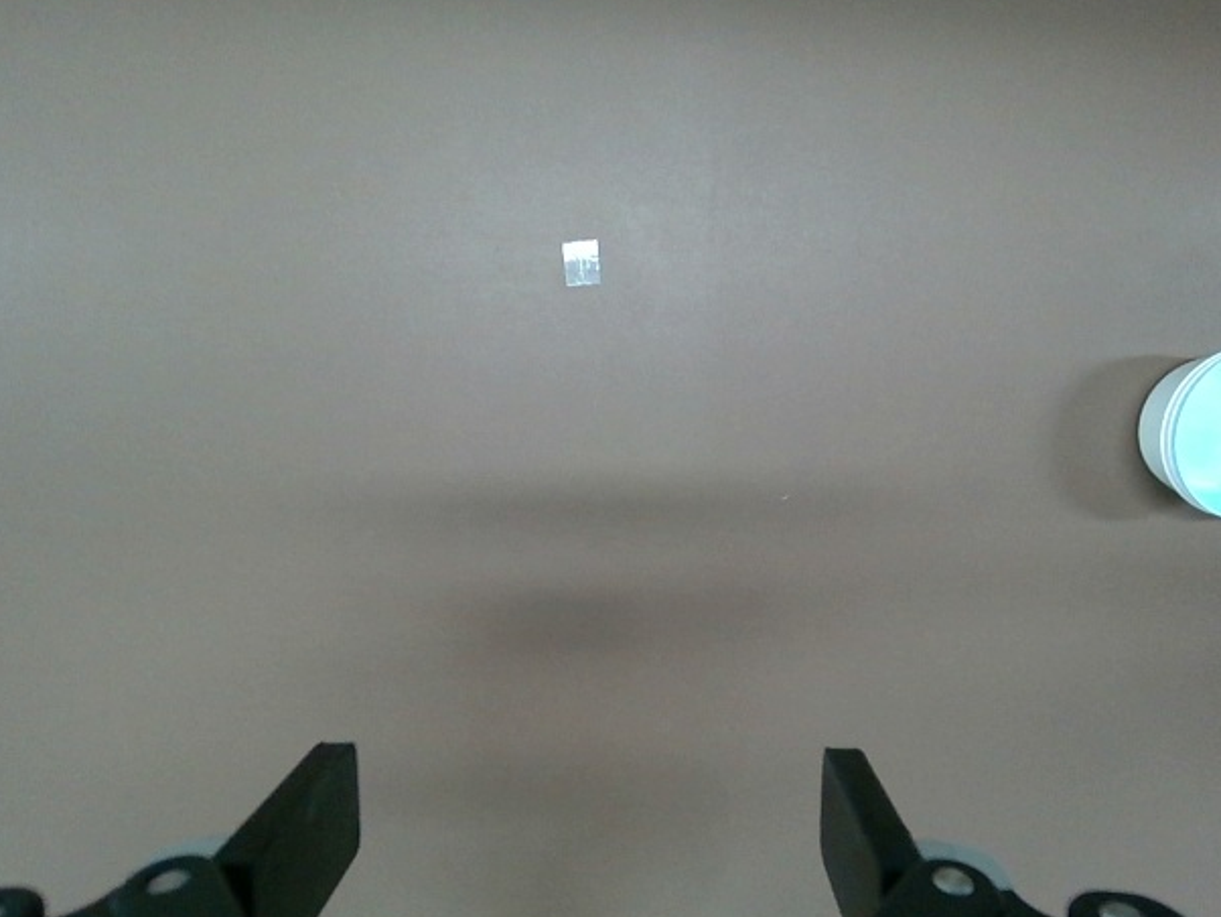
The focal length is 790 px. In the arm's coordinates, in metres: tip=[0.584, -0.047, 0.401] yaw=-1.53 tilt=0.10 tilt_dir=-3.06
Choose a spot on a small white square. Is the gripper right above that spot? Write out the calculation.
Small white square: pixel (581, 264)
Spot straight below the gripper: (626, 448)
Gap right in the image ≈ -0.028 m
Gap up in the image ≈ 0.129 m
Image right, in the arm's axes = (cos(yaw), sin(yaw)) = (cos(-1.53), sin(-1.53)) = (0.041, -0.999)
Image up, in the arm's axes = (-sin(yaw), cos(yaw)) = (0.999, 0.041)
Move = gap right × image right + gap up × image up = -0.028 × (0.041, -0.999) + 0.129 × (0.999, 0.041) = (0.128, 0.033) m
New position = tip + move = (0.584, -0.047) + (0.128, 0.033) = (0.712, -0.014) m
Length of the move = √(0.128² + 0.033²) = 0.132 m
Lined up (within 0.02 m)? 0.132 ≥ 0.02, so no
